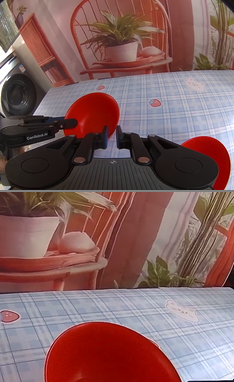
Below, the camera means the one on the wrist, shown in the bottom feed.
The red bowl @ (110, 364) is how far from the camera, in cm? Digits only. 20.2
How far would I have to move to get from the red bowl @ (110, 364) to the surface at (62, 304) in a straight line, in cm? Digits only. 16.5
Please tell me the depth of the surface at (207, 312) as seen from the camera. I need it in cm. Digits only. 48.0
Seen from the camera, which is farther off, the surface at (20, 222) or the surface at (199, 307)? surface at (199, 307)
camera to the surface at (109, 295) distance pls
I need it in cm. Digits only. 41.1
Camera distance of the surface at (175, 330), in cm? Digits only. 38.4
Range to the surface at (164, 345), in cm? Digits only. 34.2
